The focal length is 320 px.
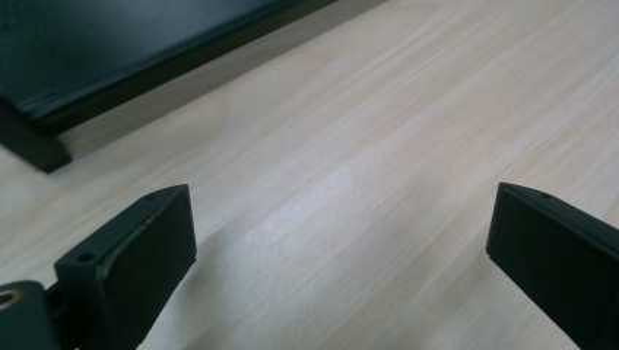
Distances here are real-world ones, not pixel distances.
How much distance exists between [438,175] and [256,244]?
0.271 ft

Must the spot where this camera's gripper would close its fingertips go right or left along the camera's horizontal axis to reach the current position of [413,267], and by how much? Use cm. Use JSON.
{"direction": "right", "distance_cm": 2.9}

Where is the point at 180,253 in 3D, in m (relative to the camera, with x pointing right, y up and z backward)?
(-0.034, -0.020, -0.082)

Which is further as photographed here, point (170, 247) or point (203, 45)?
point (203, 45)

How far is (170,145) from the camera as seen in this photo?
0.437 feet

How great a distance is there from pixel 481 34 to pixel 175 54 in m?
0.173

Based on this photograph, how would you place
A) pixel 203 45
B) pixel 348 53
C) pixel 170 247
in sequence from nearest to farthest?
pixel 170 247 → pixel 203 45 → pixel 348 53

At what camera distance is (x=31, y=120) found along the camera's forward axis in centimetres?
10.6

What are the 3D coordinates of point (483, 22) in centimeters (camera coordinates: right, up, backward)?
(10.8, 9.5, -19.5)

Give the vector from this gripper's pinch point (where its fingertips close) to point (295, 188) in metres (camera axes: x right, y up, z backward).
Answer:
(-0.015, 0.002, -0.015)

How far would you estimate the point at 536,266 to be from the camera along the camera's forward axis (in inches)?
2.96

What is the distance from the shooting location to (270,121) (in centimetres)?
14.4

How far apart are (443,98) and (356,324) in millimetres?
116

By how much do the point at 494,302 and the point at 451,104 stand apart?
93 mm

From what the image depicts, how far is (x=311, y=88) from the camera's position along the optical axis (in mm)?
156

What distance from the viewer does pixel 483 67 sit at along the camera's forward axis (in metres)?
0.174

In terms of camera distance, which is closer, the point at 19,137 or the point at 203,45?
the point at 19,137

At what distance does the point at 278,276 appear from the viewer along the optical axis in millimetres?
112

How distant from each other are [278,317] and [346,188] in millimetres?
55

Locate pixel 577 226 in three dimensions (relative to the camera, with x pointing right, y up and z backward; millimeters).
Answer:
(56, -11, -65)

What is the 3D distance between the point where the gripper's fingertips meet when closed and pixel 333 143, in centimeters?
3.5

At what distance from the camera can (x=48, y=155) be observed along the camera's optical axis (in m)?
0.115

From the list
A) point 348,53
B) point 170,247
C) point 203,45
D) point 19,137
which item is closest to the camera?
point 170,247

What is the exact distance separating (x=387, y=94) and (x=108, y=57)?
13.1 cm

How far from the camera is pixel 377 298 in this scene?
11.1cm

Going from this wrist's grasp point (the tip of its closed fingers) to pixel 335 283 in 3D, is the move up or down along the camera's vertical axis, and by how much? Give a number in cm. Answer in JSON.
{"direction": "down", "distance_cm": 3.1}
